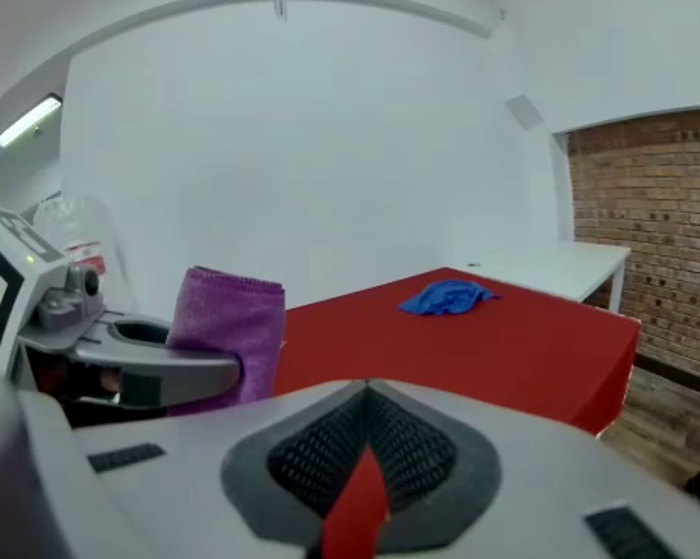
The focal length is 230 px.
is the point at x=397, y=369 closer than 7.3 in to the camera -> No.
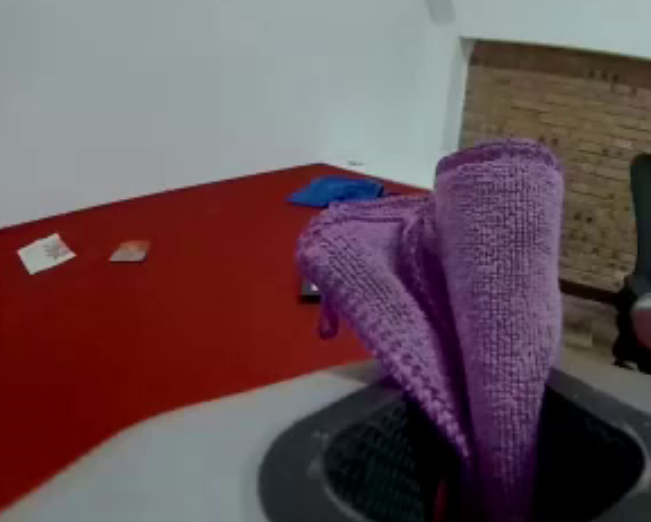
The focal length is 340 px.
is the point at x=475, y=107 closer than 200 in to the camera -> Yes.
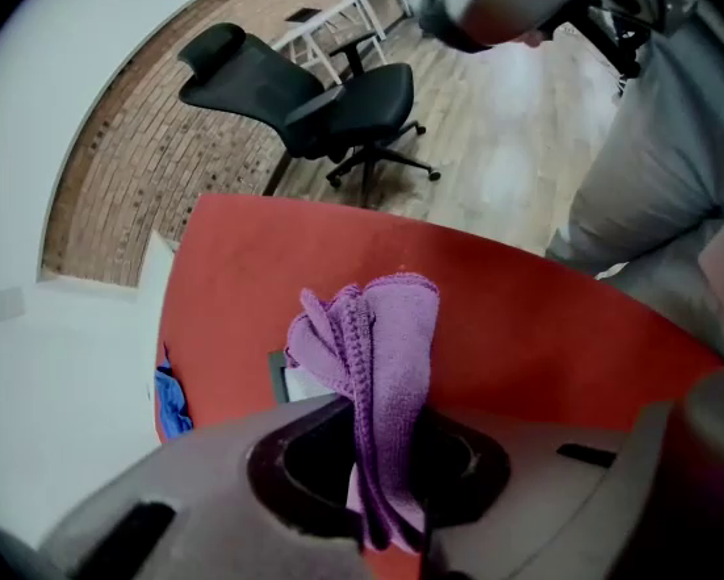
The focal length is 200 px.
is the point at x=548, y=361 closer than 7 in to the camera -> Yes.
